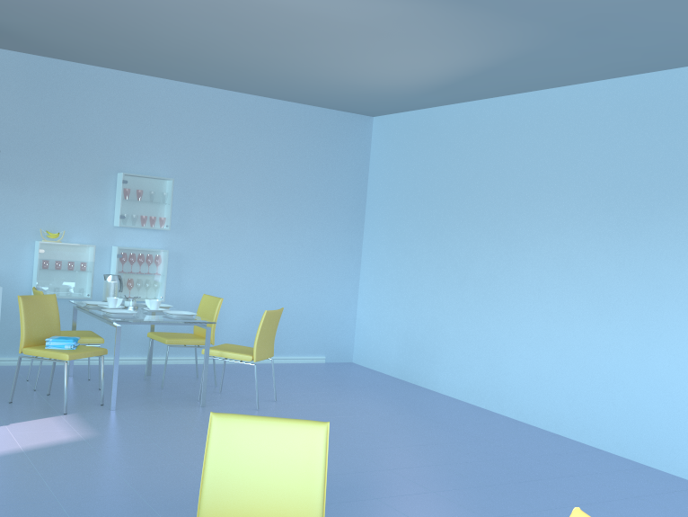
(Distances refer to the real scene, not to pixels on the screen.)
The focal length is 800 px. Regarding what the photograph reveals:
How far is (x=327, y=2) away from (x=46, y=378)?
139 inches

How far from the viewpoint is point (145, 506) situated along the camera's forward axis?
3.42 metres

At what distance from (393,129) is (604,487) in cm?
429

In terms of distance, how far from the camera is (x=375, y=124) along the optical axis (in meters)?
8.04

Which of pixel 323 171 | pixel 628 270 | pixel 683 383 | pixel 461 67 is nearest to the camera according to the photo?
pixel 683 383

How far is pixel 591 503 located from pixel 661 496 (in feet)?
1.63

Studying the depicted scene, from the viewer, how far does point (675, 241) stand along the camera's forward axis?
16.2 ft

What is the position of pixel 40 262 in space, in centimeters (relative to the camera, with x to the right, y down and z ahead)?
(-242, 3, 629)

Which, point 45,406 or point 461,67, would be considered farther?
point 461,67

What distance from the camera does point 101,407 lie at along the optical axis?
5.18 meters

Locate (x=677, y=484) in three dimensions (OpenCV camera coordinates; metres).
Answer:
(1.90, 1.29, 4.59)

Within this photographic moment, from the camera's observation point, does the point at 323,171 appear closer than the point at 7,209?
No

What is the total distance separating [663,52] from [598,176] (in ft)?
3.22

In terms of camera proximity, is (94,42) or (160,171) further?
(160,171)

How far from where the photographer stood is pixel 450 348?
674 centimetres

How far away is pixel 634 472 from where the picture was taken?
4760 millimetres

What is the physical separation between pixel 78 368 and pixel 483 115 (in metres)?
3.95

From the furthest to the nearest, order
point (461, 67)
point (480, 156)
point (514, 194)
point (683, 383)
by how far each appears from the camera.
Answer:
point (480, 156) > point (514, 194) > point (461, 67) > point (683, 383)

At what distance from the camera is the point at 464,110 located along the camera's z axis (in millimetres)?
6898

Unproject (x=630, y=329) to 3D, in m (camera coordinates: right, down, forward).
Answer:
(1.83, 0.45, 5.13)

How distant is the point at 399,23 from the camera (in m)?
4.65

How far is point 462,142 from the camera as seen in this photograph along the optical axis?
6.84 m

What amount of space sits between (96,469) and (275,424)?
198 cm
